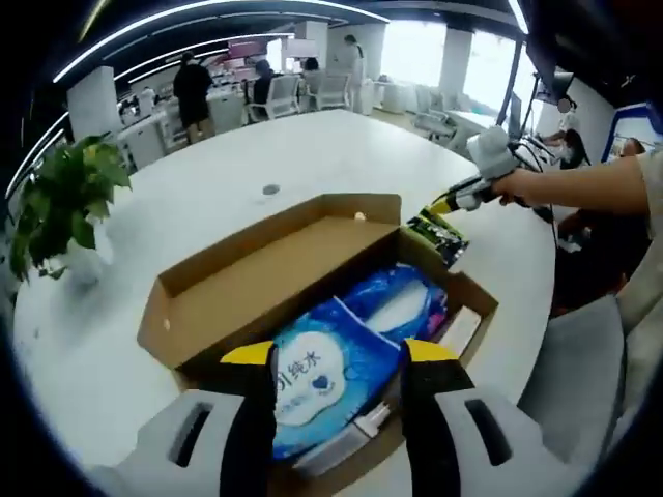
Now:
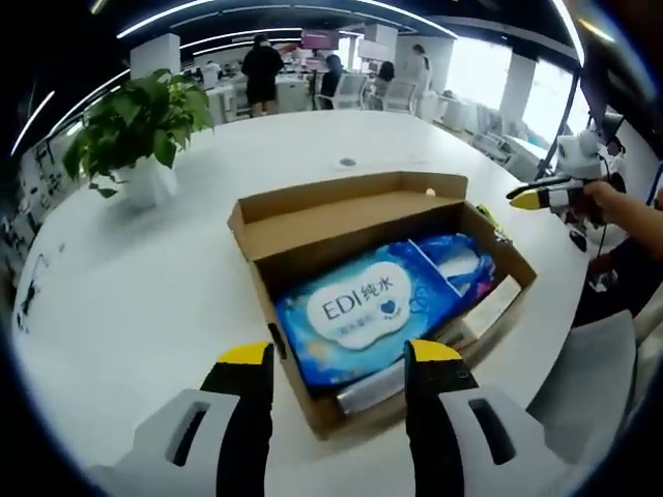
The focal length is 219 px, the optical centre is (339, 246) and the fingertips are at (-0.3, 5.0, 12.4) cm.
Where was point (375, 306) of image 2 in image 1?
[307, 383]
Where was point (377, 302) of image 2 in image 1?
[308, 380]
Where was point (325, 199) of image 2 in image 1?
[249, 248]
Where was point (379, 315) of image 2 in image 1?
[313, 392]
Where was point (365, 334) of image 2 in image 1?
[303, 412]
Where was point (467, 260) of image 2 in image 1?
[411, 298]
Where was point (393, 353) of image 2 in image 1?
[337, 423]
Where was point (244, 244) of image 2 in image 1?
[163, 349]
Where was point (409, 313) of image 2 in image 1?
[345, 384]
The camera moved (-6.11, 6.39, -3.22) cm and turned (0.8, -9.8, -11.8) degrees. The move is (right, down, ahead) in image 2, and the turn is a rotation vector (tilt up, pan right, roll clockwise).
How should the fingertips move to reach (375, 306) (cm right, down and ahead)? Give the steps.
In image 1: (307, 383)
Lens distortion: too large to triangulate
Estimated depth ~ 20.7 cm
Right of the camera ~ 3.5 cm
Down from the camera ~ 5.8 cm
From the fingertips = (right, down, depth) - fingertips = (3.5, 5.8, 20.7) - (-0.3, 5.0, 12.4) = (3.8, 0.8, 8.3) cm
Between the fingers? no
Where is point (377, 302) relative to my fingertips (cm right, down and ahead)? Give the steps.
In image 1: (308, 380)
Lens distortion: too large to triangulate
Estimated depth ~ 20.8 cm
Right of the camera ~ 3.7 cm
Down from the camera ~ 5.5 cm
From the fingertips = (right, down, depth) - fingertips = (3.7, 5.5, 20.8) - (-0.3, 5.0, 12.4) = (4.0, 0.5, 8.4) cm
Between the fingers? no
